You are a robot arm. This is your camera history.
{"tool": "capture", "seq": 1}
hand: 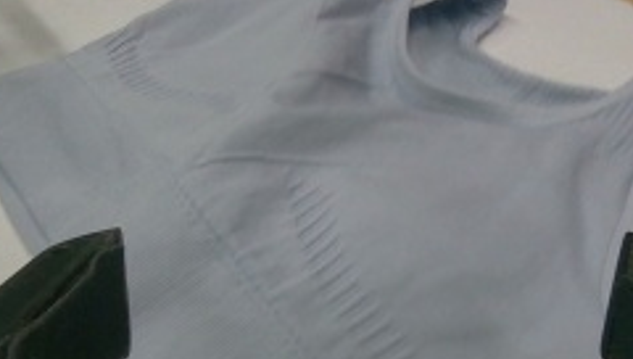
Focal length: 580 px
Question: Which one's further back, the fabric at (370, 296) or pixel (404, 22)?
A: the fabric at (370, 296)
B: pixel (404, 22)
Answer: B: pixel (404, 22)

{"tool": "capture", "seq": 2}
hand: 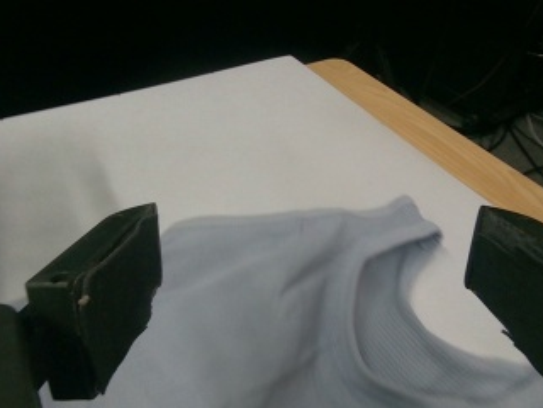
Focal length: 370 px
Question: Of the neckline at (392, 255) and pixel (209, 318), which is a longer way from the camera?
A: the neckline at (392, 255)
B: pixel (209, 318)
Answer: A: the neckline at (392, 255)

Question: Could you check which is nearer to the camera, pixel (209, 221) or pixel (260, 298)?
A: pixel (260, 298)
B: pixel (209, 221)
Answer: A: pixel (260, 298)

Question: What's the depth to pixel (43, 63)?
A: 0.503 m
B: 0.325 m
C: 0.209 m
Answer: A: 0.503 m

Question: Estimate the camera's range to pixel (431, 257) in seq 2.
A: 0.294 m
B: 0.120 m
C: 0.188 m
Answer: A: 0.294 m

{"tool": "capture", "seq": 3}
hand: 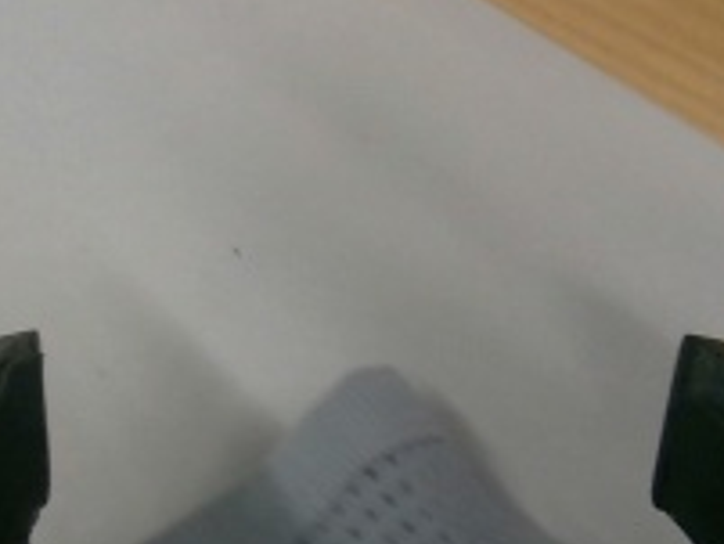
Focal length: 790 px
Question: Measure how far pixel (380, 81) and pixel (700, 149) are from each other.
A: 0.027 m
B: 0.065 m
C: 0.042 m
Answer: B: 0.065 m

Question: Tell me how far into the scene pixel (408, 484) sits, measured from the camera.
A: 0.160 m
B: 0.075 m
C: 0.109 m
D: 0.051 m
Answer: C: 0.109 m

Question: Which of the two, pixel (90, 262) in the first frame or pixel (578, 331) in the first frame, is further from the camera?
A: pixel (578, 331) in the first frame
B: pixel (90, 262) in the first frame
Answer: A: pixel (578, 331) in the first frame

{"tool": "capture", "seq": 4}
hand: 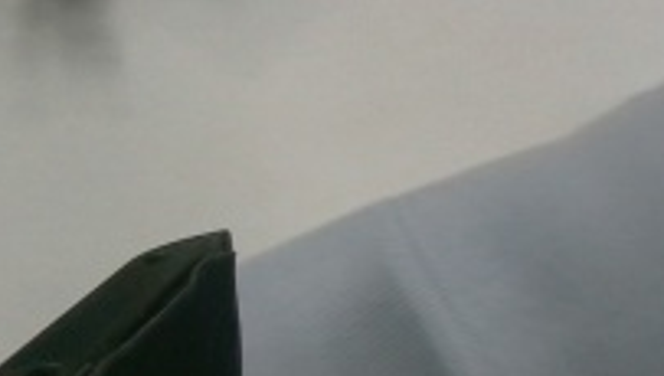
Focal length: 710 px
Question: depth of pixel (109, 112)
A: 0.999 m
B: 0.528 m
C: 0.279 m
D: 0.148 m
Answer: C: 0.279 m

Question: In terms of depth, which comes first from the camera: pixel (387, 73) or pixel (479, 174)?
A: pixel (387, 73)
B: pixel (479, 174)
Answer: B: pixel (479, 174)

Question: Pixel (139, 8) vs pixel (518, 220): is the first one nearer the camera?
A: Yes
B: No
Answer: B: No

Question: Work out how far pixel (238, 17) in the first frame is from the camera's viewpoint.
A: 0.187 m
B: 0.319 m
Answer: B: 0.319 m

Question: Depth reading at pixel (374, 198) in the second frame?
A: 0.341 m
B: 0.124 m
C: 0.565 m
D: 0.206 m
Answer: A: 0.341 m

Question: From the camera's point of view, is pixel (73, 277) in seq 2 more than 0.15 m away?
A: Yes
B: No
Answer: B: No

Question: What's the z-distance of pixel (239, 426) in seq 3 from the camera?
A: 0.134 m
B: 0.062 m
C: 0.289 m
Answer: A: 0.134 m

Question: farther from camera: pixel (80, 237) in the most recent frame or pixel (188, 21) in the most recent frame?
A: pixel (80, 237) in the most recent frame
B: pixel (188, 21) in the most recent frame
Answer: B: pixel (188, 21) in the most recent frame

